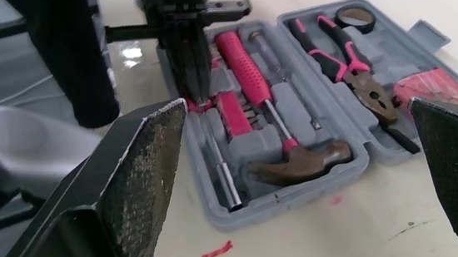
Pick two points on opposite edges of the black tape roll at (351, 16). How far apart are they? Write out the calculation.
True span ≈ 4.5 cm
Edge pixels: (336, 12), (374, 24)
Apparent span = √((374 − 336)² + (24 − 12)²) = 40 px
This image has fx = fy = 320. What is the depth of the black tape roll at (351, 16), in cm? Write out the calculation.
Distance from the camera = focal length × true span / apparent span = 320 × 4.5 / 40 = 36.0 cm
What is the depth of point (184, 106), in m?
0.103
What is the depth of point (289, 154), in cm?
23.8
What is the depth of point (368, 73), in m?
0.302
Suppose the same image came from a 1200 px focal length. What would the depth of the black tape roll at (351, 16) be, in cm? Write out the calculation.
Distance from the camera = focal length × true span / apparent span = 1200 × 4.5 / 40 = 135.0 cm
